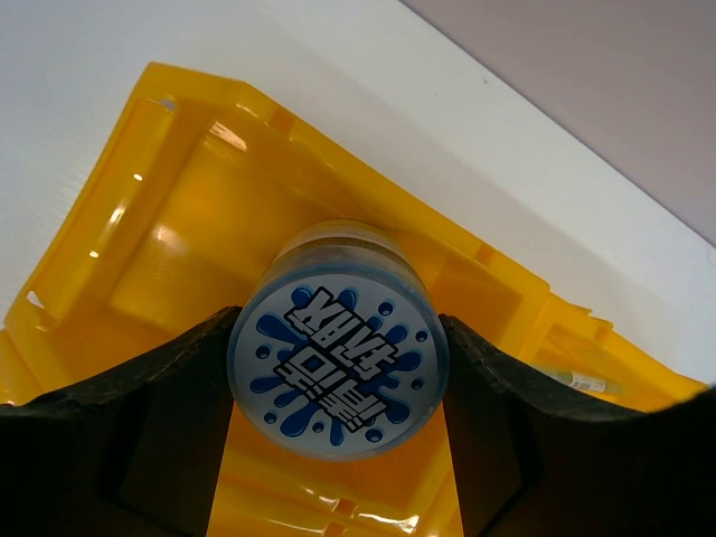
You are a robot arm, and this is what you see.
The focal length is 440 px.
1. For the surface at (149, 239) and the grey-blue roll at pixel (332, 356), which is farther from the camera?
the surface at (149, 239)
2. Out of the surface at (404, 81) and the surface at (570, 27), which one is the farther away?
the surface at (404, 81)
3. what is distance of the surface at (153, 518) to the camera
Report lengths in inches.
roughly 2.6 in
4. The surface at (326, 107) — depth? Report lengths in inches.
roughly 8.7 in
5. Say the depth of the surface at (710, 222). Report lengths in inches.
roughly 10.7 in
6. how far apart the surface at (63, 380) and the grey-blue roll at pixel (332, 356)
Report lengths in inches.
roughly 4.4 in
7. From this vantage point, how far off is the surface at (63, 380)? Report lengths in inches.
roughly 6.2 in
